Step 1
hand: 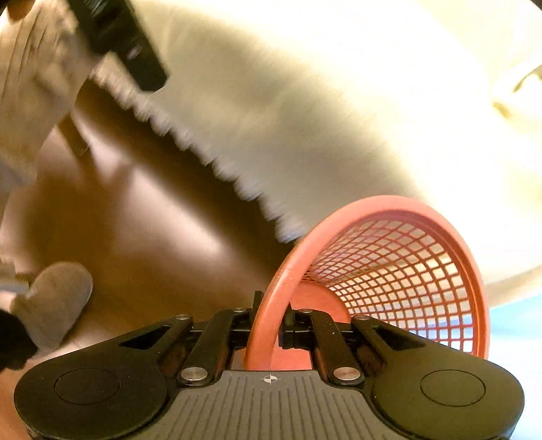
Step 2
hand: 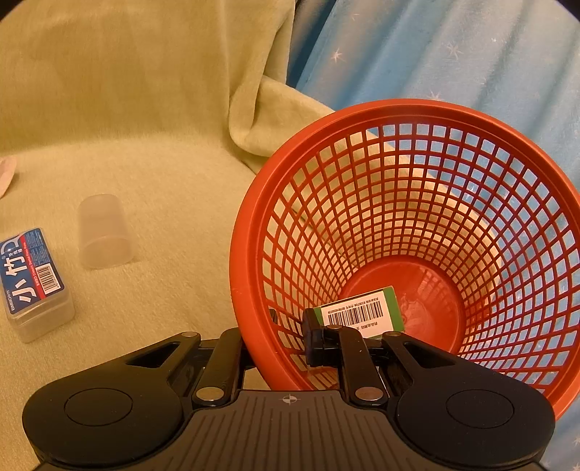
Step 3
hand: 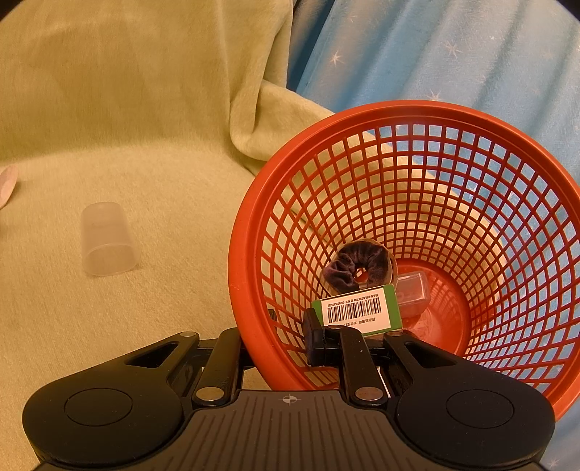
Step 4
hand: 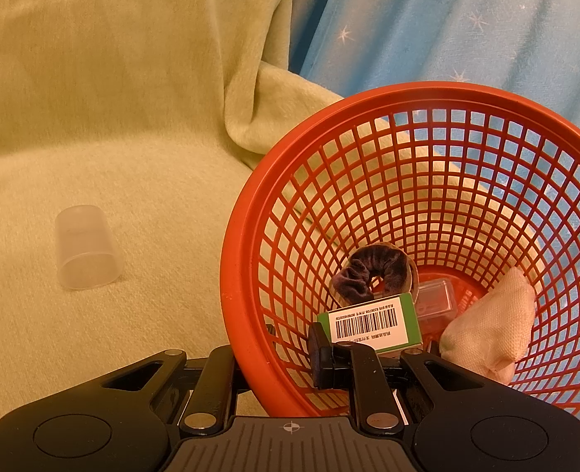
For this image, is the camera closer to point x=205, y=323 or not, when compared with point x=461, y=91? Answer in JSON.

{"answer": false}

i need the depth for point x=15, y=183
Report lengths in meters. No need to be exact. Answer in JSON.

{"answer_m": 0.26}

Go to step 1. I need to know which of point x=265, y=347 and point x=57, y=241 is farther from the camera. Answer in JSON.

{"answer": "point x=57, y=241"}

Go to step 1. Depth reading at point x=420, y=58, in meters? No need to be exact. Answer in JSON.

{"answer_m": 0.21}

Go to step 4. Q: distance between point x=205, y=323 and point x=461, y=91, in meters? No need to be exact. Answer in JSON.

{"answer_m": 0.25}

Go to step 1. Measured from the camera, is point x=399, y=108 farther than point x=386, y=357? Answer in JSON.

{"answer": true}

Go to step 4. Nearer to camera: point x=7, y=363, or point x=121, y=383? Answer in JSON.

{"answer": "point x=121, y=383"}

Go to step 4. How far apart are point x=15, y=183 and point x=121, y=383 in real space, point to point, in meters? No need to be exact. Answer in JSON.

{"answer_m": 0.36}

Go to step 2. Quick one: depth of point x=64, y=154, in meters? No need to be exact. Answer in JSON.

{"answer_m": 0.38}

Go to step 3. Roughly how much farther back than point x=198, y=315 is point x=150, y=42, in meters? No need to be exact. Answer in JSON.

{"answer_m": 0.09}

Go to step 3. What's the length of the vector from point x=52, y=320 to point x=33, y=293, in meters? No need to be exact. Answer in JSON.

{"answer_m": 0.04}

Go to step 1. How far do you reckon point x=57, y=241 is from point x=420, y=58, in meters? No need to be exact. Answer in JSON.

{"answer_m": 0.67}

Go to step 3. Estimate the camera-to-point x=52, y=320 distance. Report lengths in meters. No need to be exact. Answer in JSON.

{"answer_m": 0.16}

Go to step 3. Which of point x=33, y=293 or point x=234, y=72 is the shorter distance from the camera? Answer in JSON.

{"answer": "point x=33, y=293"}

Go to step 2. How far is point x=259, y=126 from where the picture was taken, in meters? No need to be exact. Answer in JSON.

{"answer_m": 0.58}

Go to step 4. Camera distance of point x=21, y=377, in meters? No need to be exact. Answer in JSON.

{"answer_m": 0.13}

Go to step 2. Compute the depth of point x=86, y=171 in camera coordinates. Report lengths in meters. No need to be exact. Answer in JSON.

{"answer_m": 0.39}

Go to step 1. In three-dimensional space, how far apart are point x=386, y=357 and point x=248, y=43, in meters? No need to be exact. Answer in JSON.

{"answer_m": 0.32}

